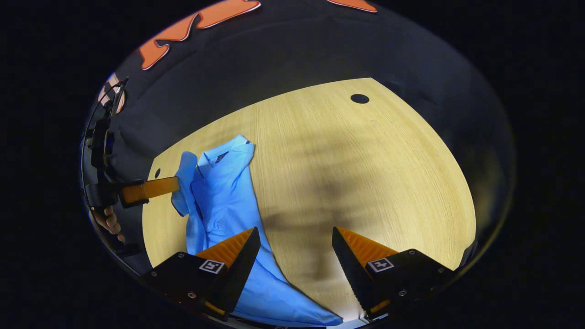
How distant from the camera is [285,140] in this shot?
32.5cm

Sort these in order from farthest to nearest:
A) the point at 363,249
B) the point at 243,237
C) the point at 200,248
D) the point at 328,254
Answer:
the point at 200,248 > the point at 328,254 > the point at 243,237 > the point at 363,249

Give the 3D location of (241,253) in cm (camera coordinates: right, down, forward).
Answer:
(-4.1, 7.7, 9.3)

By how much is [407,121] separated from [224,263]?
0.422 metres

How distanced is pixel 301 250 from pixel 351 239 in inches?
4.71

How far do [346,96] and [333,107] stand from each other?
0.071m

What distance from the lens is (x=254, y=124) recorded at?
1.286 ft

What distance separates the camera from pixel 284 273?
17.8 cm

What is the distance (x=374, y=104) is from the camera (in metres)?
0.312

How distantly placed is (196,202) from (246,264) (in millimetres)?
283

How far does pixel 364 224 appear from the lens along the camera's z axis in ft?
0.618

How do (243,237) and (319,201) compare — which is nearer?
(243,237)

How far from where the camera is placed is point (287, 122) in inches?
13.97

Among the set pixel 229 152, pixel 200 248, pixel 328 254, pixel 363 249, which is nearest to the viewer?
pixel 363 249

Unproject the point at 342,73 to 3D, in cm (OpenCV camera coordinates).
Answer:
(17.0, -37.0, 38.6)

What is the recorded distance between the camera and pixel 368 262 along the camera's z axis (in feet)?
0.218

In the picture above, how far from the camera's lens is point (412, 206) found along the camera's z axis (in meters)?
0.173

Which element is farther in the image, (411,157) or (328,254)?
(411,157)

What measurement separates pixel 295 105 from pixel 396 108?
0.948 ft

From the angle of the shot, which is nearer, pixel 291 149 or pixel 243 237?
pixel 243 237

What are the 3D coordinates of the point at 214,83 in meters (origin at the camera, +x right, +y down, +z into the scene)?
(-0.249, -0.302, 0.339)

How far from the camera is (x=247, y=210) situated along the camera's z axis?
0.832 ft

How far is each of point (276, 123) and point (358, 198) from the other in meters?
0.283
